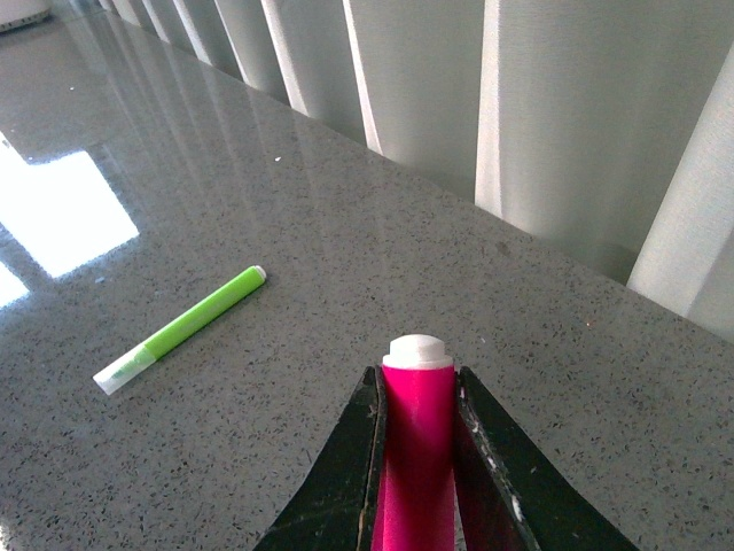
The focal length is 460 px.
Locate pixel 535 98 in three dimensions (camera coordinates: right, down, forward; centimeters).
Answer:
(10.6, -11.6, 28.8)

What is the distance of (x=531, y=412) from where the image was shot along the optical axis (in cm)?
25.6

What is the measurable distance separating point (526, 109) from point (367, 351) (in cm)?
18.8

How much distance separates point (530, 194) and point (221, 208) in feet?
0.935

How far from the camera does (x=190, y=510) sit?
0.244 metres

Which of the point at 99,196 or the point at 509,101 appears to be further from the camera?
the point at 99,196

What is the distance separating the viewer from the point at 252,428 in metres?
0.272

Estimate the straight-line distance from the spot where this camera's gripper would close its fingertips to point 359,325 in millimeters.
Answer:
216

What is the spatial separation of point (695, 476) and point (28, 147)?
32.24 inches

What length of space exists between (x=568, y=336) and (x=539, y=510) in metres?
0.251

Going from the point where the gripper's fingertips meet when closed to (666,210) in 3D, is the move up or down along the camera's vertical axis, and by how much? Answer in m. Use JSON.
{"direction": "up", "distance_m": 0.064}

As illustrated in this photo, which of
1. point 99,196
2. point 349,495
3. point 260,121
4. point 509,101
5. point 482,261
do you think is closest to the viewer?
point 349,495

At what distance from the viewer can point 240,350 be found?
316 mm

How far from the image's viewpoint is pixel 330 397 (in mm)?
279

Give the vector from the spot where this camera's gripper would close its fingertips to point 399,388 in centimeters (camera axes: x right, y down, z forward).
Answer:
(-0.2, -0.2, -1.1)

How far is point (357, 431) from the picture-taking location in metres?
0.076

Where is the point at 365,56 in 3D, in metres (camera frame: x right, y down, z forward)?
(-0.002, -0.188, 0.381)

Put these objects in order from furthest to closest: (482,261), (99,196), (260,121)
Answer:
(260,121) > (99,196) > (482,261)

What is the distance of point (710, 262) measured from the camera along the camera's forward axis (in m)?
0.249

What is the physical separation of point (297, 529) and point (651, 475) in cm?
23.2

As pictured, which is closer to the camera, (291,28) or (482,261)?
(482,261)

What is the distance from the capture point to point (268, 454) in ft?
0.848

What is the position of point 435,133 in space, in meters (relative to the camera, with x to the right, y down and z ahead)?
(0.061, -0.132, 0.410)

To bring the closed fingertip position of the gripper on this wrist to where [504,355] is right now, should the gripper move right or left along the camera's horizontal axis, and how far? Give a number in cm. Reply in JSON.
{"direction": "right", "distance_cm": 7.8}

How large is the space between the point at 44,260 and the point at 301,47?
0.334 meters

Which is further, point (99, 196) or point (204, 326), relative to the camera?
point (99, 196)

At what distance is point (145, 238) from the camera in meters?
0.431
